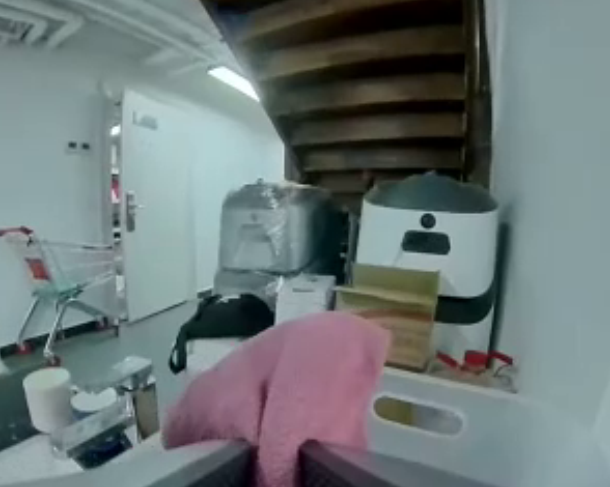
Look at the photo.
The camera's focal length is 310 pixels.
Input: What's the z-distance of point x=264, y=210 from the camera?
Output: About 143 cm
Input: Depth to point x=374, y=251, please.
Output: About 116 cm
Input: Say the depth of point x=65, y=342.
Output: About 187 cm
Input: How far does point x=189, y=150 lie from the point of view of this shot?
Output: About 307 cm
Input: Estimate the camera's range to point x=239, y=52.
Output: About 166 cm
